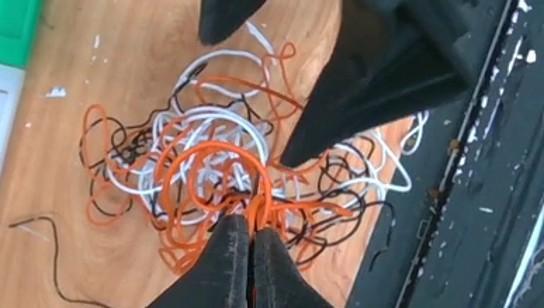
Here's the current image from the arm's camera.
**From the camera's point of view, is point [384, 180] or point [371, 124] farther away?**
Point [384, 180]

**Camera-to-point [409, 258] range in centimetres?**
Approx. 41.2 cm

**Does point [345, 107] lie farther from the camera than point [166, 35]?**
Nope

**How far does point [359, 152] lie from the point of view of this shot in centimetres?**
Approx. 40.0 cm

